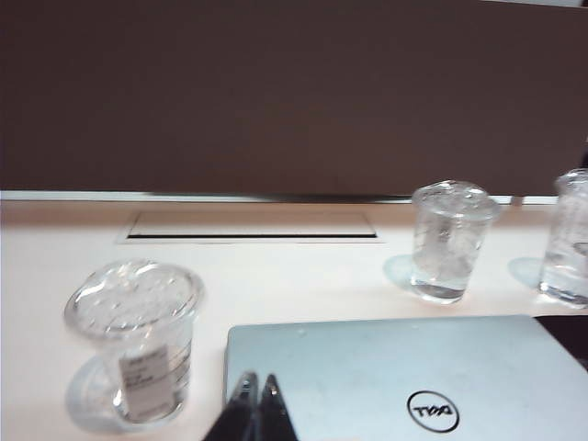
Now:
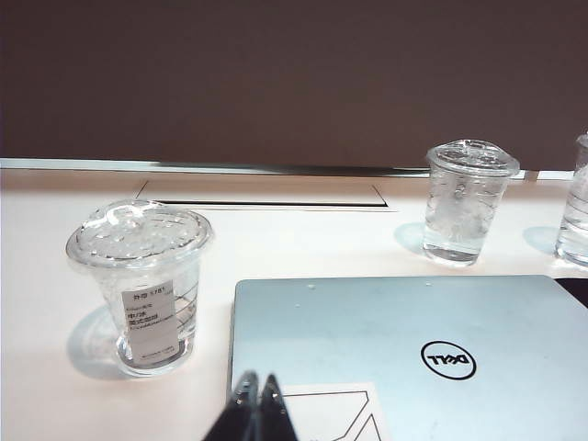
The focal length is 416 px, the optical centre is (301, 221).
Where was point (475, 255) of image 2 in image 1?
[461, 292]
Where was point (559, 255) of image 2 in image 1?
[543, 290]
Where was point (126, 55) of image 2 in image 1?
[120, 92]
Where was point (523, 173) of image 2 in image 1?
[508, 198]
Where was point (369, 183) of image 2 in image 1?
[360, 211]
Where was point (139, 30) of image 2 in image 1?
[133, 68]
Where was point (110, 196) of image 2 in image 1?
[104, 230]
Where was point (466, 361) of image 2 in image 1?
[450, 412]
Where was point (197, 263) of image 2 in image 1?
[191, 322]
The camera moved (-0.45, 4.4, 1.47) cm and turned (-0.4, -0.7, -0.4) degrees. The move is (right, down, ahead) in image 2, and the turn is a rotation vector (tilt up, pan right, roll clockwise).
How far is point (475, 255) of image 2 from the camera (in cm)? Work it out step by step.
Match in image 1: (461, 292)
Lens distortion: small
With the camera's turn undone = (461, 292) rotated by (0.4, 0.7, 0.4) degrees = (466, 290)
Disparity in y = 290 - 255 = 35 px
Pixels from centre = 290 - 221 = 69 px
Depth = (focal length · move down - pixels from centre · move ahead) / disparity = (416 · 4.4 - 69 · 1.47) / 35 = (1830.4 - 101.43) / 35 = 1728.97 / 35 = 49.4 cm
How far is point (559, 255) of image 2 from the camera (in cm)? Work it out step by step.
Match in image 1: (543, 290)
Lens distortion: small
With the camera's turn undone = (543, 290) rotated by (0.4, 0.7, 0.4) degrees = (549, 289)
Disparity in y = 289 - 255 = 34 px
Pixels from centre = 289 - 221 = 68 px
Depth = (focal length · move down - pixels from centre · move ahead) / disparity = (416 · 4.4 - 68 · 1.47) / 34 = (1830.4 - 99.96) / 34 = 1730.44 / 34 = 50.9 cm
